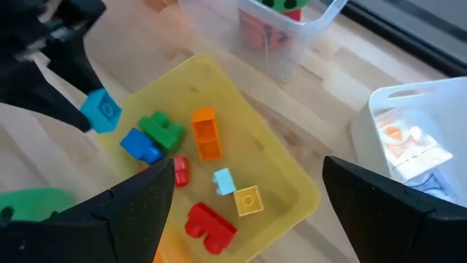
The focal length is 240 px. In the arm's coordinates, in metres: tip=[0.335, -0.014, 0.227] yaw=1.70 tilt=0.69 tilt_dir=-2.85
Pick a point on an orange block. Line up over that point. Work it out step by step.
Orange block: pixel (203, 123)
Where the gripper would land: (261, 197)
Error right in the image ≈ -0.076 m
Error up in the image ≈ 0.096 m
Image right, in the arm's axes = (cos(yaw), sin(yaw)) = (cos(1.70), sin(1.70)) = (-0.129, 0.992)
Image up, in the arm's axes = (-sin(yaw), cos(yaw)) = (-0.992, -0.129)
Move = error right * image right + error up * image up = -0.076 * (-0.129, 0.992) + 0.096 * (-0.992, -0.129) = (-0.085, -0.088) m
Target = tip + move = (0.335, -0.014) + (-0.085, -0.088) = (0.250, -0.102) m
Distance to move = sqrt((-0.085)^2 + (-0.088)^2) = 0.122 m
Lined up before the move (within 0.02 m)? 0.122 >= 0.02, so no
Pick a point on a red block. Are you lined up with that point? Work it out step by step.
Red block: pixel (206, 222)
Where the gripper would land: (261, 197)
Error right in the image ≈ -0.069 m
Error up in the image ≈ -0.032 m
Image right, in the arm's axes = (cos(yaw), sin(yaw)) = (cos(1.70), sin(1.70)) = (-0.129, 0.992)
Image up, in the arm's axes = (-sin(yaw), cos(yaw)) = (-0.992, -0.129)
Move = error right * image right + error up * image up = -0.069 * (-0.129, 0.992) + (-0.032) * (-0.992, -0.129) = (0.041, -0.064) m
Target = tip + move = (0.335, -0.014) + (0.041, -0.064) = (0.376, -0.078) m
Distance to move = sqrt(0.041^2 + (-0.064)^2) = 0.076 m
Lined up (within 0.02 m)? 0.076 >= 0.02, so no
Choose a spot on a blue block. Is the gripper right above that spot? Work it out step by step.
Blue block: pixel (101, 109)
Where the gripper would land: (261, 197)
Error right in the image ≈ -0.156 m
Error up in the image ≈ 0.077 m
Image right, in the arm's axes = (cos(yaw), sin(yaw)) = (cos(1.70), sin(1.70)) = (-0.129, 0.992)
Image up, in the arm's axes = (-sin(yaw), cos(yaw)) = (-0.992, -0.129)
Move = error right * image right + error up * image up = -0.156 * (-0.129, 0.992) + 0.077 * (-0.992, -0.129) = (-0.056, -0.165) m
Target = tip + move = (0.335, -0.014) + (-0.056, -0.165) = (0.279, -0.179) m
Distance to move = sqrt((-0.056)^2 + (-0.165)^2) = 0.174 m
Lined up (within 0.02 m)? 0.174 >= 0.02, so no
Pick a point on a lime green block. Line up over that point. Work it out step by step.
Lime green block: pixel (33, 203)
Where the gripper would land: (261, 197)
Error right in the image ≈ -0.268 m
Error up in the image ≈ -0.013 m
Image right, in the arm's axes = (cos(yaw), sin(yaw)) = (cos(1.70), sin(1.70)) = (-0.129, 0.992)
Image up, in the arm's axes = (-sin(yaw), cos(yaw)) = (-0.992, -0.129)
Move = error right * image right + error up * image up = -0.268 * (-0.129, 0.992) + (-0.013) * (-0.992, -0.129) = (0.047, -0.264) m
Target = tip + move = (0.335, -0.014) + (0.047, -0.264) = (0.382, -0.278) m
Distance to move = sqrt(0.047^2 + (-0.264)^2) = 0.268 m
Lined up before the move (within 0.02 m)? 0.268 >= 0.02, so no
